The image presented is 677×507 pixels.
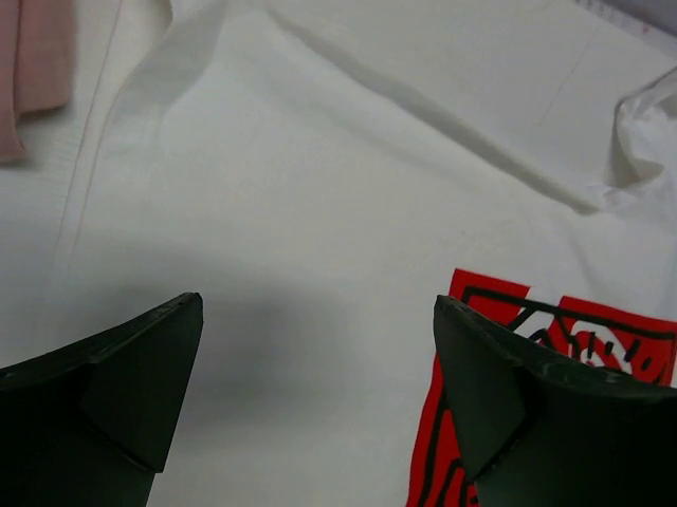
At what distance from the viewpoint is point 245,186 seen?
8.92 inches

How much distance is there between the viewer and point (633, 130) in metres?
0.325

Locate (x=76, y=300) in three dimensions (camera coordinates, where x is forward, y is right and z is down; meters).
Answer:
(0.202, -0.125, 0.021)

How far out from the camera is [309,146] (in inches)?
9.34

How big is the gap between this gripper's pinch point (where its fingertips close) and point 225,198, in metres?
0.102

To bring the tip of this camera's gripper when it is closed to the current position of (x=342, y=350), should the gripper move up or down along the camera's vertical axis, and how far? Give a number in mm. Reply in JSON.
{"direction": "down", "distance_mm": 39}

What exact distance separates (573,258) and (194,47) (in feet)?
0.965

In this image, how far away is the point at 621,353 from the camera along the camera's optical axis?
1.103 feet

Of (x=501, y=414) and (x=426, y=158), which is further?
(x=426, y=158)

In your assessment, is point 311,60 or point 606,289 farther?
point 606,289

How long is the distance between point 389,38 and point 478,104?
0.074 metres

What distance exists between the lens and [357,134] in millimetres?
246

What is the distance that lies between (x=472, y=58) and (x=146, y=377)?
0.270m

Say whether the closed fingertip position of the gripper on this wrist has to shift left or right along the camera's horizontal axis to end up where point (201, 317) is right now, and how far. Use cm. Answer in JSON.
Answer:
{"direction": "left", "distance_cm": 4.2}

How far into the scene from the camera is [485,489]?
10.0cm

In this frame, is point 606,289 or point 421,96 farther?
point 606,289

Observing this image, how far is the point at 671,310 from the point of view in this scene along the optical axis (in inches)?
13.94

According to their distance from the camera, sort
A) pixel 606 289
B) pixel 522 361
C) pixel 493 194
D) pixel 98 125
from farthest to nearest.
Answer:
pixel 606 289, pixel 493 194, pixel 98 125, pixel 522 361

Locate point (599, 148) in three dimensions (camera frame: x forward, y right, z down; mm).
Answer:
(314, 205, -83)

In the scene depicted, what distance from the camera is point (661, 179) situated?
339mm

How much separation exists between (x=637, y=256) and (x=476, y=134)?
0.184 metres

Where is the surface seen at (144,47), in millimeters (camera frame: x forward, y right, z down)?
(205, -93, -105)

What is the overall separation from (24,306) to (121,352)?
0.139 meters

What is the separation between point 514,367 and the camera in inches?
3.25

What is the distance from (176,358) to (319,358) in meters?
0.131

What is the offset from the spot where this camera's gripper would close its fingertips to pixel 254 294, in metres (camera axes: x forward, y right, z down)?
(0.082, -0.037, 0.004)

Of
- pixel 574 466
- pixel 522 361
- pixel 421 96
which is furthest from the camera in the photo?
pixel 421 96
